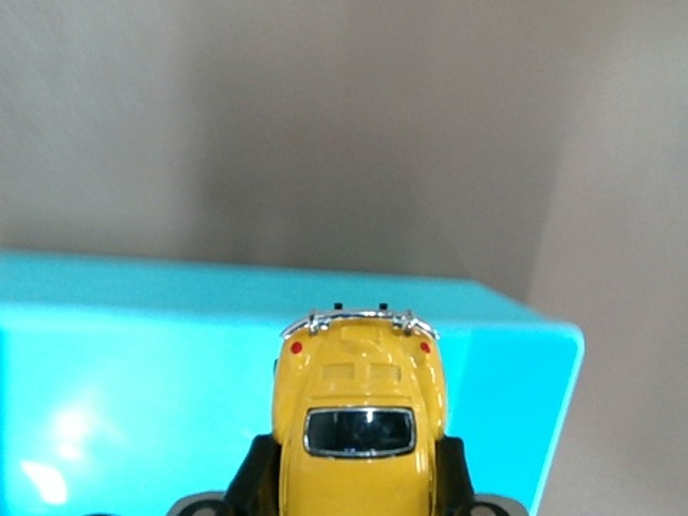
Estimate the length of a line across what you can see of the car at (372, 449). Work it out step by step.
Physical size: about 3.8 cm
Endpoints: (282, 449), (435, 449)
Size in the image = 435 - 282 = 153 px
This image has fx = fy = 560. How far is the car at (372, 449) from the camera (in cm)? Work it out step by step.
Distance from the camera = focal length * physical size / size in the image = 560 * 3.8 / 153 = 13.9 cm
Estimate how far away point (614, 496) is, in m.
0.511
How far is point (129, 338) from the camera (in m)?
0.307
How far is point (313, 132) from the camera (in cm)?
31.1
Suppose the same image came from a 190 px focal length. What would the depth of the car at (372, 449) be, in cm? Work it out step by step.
Distance from the camera = focal length * physical size / size in the image = 190 * 3.8 / 153 = 4.7 cm
